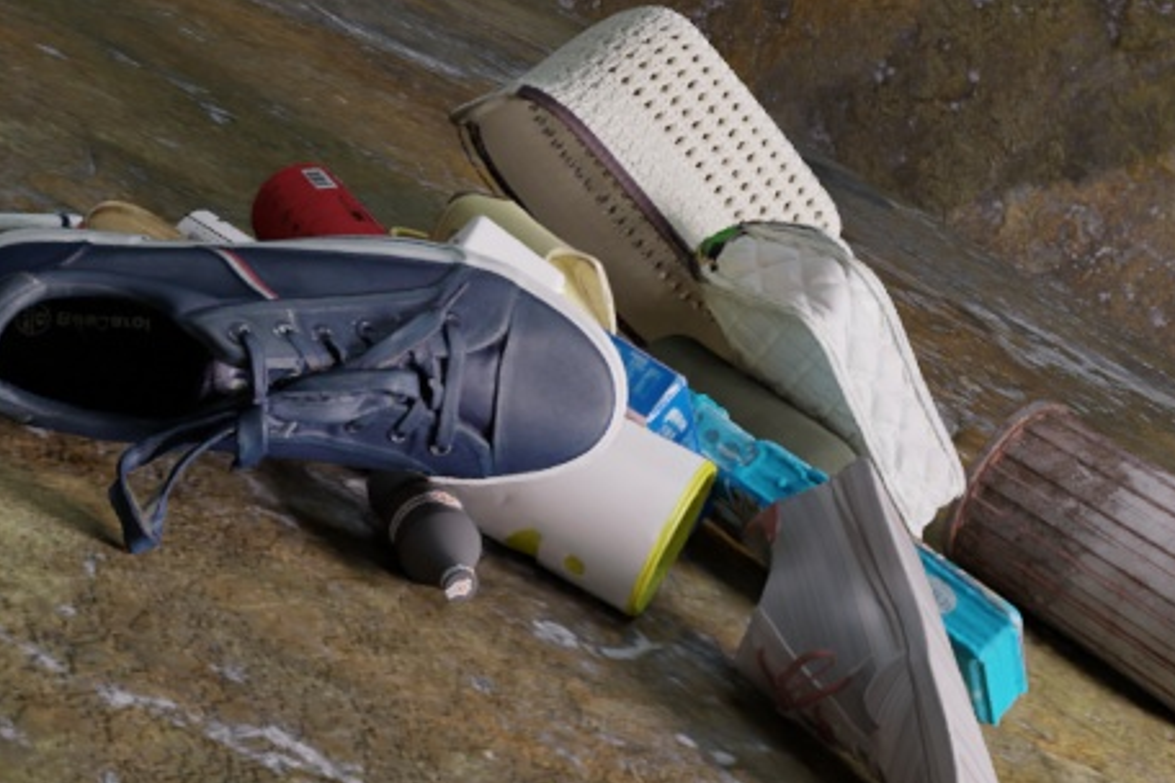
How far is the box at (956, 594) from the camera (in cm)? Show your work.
Edges: (692, 437), (1029, 687)
True size ≈ 22.1 cm
Size in the image = √((1029 - 692)² + (687 - 437)²) = 420 px
Focal length ≈ 2360 px
Depth = focal length × true size / size in the image = 2360 × 22.1 / 420 = 124.2 cm
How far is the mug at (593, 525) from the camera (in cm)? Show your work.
Edges: (442, 481), (651, 599)
True size ≈ 11.4 cm
Size in the image = √((651 - 442)² + (599 - 481)²) = 240 px
Depth = focal length × true size / size in the image = 2360 × 11.4 / 240 = 112.1 cm
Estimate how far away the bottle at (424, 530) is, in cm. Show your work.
Edges: (389, 474), (466, 599)
True size ≈ 6.5 cm
Size in the image = √((466 - 389)² + (599 - 474)²) = 147 px
Depth = focal length × true size / size in the image = 2360 × 6.5 / 147 = 104.4 cm
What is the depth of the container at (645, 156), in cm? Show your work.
Edges: (487, 92), (729, 346)
True size ≈ 22.6 cm
Size in the image = √((729 - 487)² + (346 - 92)²) = 351 px
Depth = focal length × true size / size in the image = 2360 × 22.6 / 351 = 152.0 cm
